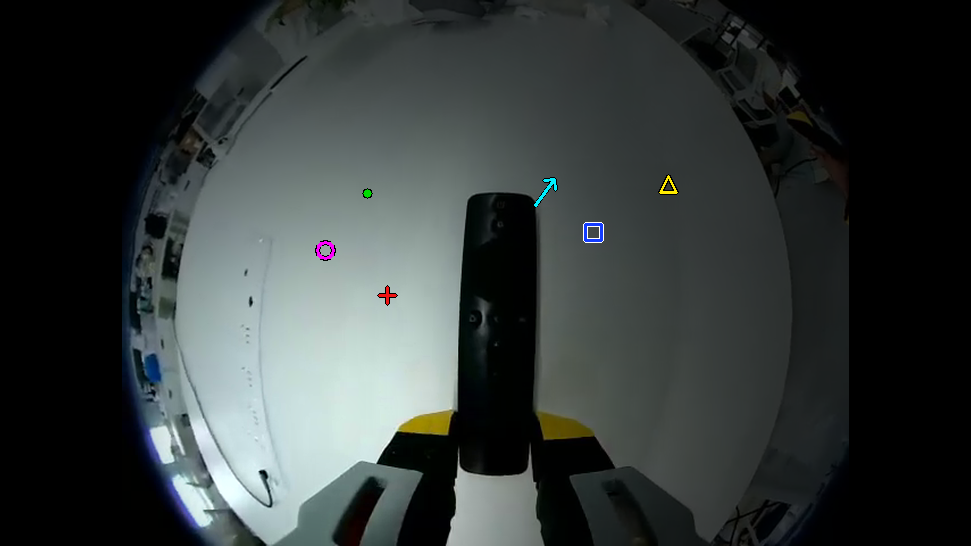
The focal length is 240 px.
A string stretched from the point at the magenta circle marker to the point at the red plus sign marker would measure 63 mm.
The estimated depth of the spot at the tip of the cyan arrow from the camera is 137 mm.
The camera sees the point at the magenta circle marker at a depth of 135 mm.
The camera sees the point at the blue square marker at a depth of 133 mm.
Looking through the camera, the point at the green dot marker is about 139 mm away.
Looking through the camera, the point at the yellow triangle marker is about 137 mm away.
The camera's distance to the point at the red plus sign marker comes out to 131 mm.
